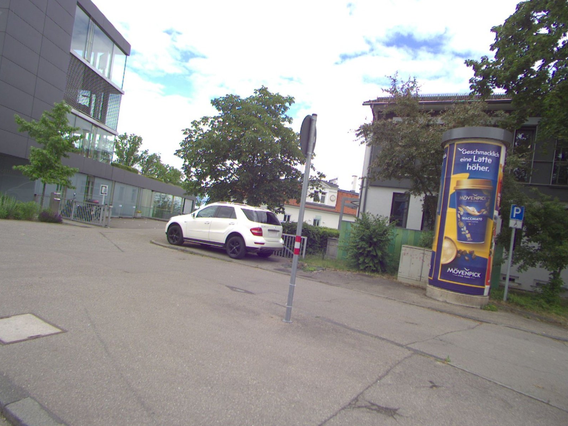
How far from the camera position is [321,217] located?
45.4 metres

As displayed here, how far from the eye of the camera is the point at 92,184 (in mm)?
26075

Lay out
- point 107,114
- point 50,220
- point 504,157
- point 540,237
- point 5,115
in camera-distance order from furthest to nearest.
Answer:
point 107,114 > point 5,115 > point 50,220 > point 540,237 > point 504,157

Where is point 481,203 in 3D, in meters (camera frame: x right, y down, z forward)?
(4.69, -0.22, 8.23)

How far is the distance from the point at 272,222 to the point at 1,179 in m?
17.6

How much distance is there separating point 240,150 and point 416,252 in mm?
8046

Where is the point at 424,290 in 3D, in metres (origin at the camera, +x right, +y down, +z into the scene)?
(4.36, 2.30, 10.71)

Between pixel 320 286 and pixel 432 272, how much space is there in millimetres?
2928

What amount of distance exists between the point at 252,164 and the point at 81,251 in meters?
8.07

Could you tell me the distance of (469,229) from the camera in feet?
27.1

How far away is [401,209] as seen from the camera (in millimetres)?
21705

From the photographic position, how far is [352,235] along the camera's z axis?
1508 centimetres

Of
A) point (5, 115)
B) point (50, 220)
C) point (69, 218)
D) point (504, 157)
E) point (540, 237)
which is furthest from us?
point (69, 218)

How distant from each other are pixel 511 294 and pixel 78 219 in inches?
794

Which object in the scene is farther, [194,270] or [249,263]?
[249,263]

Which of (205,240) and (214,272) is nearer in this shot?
(214,272)

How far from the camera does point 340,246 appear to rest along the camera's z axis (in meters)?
15.3

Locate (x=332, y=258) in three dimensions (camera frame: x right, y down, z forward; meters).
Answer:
(2.06, 1.89, 14.96)

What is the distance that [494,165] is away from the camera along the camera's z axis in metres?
8.23

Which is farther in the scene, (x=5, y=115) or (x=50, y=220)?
(x=5, y=115)

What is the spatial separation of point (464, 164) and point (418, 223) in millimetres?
8445

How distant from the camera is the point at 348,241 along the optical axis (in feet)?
43.0

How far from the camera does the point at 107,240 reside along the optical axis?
12.4 metres
